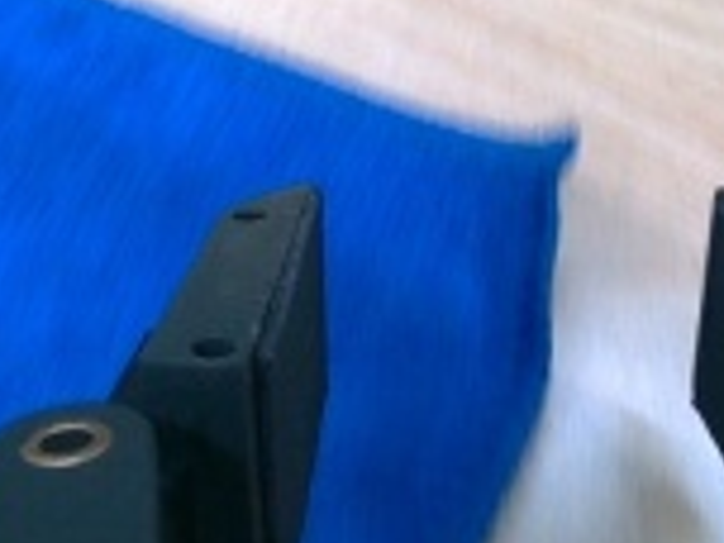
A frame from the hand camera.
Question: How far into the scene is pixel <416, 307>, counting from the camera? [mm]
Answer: 127 millimeters

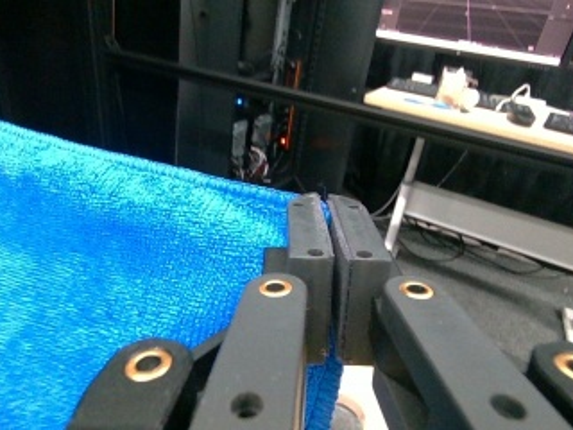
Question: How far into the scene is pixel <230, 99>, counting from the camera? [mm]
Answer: 1450 millimeters

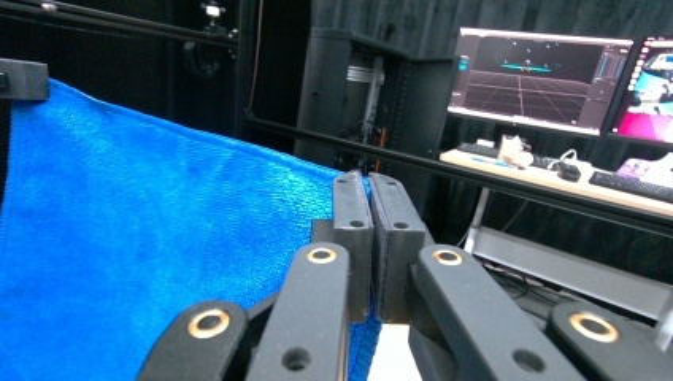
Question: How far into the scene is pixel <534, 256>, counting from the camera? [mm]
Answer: 1489 millimeters

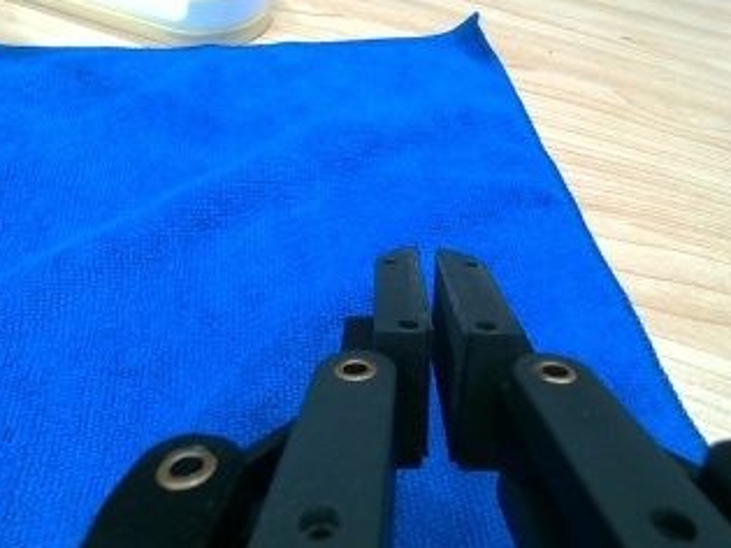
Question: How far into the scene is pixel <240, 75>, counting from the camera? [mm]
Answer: 240 millimeters

